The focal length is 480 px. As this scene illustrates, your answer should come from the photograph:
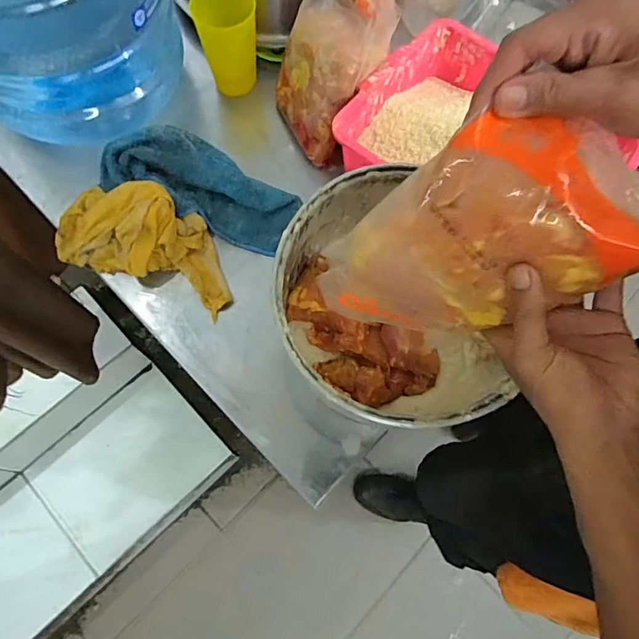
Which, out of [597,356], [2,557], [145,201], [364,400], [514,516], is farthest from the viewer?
[2,557]

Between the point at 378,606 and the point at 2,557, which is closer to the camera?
the point at 2,557

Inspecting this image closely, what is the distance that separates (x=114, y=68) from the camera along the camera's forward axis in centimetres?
56.4

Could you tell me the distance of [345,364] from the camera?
480 millimetres

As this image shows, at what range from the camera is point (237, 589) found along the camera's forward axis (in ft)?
4.110

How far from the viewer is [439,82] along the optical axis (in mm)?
635

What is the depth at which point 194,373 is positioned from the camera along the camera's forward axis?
0.542m

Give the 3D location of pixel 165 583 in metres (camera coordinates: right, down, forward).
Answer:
(-0.384, 0.656, 1.198)

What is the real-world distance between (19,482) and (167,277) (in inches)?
34.42

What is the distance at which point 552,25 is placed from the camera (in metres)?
0.242

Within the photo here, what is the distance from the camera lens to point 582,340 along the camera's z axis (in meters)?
0.325

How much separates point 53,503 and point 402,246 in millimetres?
1157

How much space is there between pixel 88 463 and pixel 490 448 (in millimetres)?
975

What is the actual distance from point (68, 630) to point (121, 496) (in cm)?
32.4

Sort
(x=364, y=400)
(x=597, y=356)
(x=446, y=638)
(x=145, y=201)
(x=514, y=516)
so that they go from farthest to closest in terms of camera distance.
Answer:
(x=446, y=638) > (x=514, y=516) > (x=145, y=201) > (x=364, y=400) > (x=597, y=356)

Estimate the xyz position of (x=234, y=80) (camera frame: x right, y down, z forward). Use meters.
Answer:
(-0.113, -0.317, 0.638)

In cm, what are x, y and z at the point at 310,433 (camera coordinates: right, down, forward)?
(-1.0, 12.6, 53.3)

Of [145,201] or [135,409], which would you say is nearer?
[145,201]

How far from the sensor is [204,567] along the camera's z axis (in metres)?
1.245

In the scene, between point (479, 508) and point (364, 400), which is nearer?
point (364, 400)

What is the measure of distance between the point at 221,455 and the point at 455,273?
1015 mm

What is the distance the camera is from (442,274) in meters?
0.318

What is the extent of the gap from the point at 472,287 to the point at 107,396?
1079 millimetres
